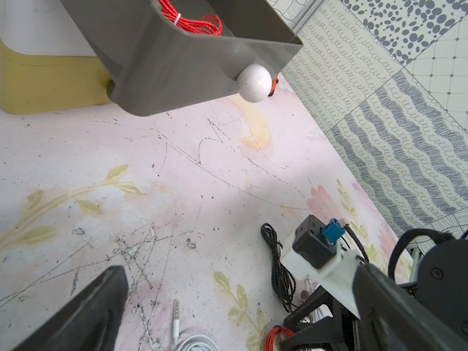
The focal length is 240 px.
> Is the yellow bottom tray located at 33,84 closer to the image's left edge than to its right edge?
yes
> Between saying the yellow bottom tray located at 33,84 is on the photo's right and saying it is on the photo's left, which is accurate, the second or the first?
the second
